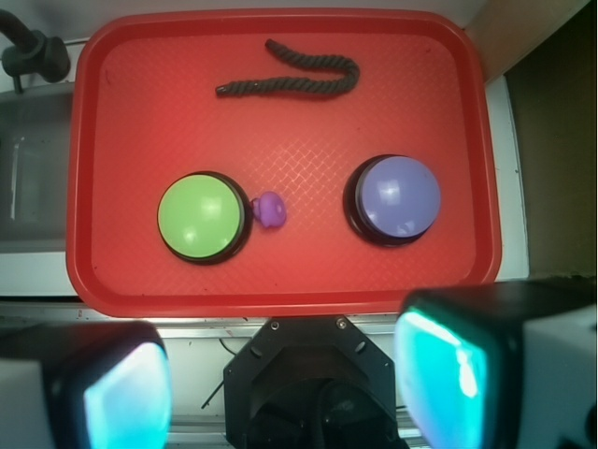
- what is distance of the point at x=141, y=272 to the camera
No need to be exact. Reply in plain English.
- The depth of the point at x=141, y=272 is 11 inches.
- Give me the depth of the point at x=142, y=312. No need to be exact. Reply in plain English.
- The point at x=142, y=312 lies at roughly 11 inches from the camera.
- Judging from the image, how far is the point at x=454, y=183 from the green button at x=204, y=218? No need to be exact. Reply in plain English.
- Between the point at x=454, y=183 and the green button at x=204, y=218, the distance is 10 inches.
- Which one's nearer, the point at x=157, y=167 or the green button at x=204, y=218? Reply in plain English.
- Looking at the point at x=157, y=167 and the green button at x=204, y=218, what sits nearer the lens is the green button at x=204, y=218.
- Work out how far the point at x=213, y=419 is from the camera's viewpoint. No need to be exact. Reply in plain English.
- The point at x=213, y=419 sits 11 inches from the camera.
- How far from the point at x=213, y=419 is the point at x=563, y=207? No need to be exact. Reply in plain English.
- A straight line from the point at x=563, y=207 to the point at x=213, y=419 would be 15 inches long.
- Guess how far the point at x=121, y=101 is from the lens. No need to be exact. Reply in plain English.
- From the viewpoint of this photo, the point at x=121, y=101 is 12 inches away.
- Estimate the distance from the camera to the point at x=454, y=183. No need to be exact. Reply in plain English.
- The z-distance from the camera to the point at x=454, y=183 is 12 inches.
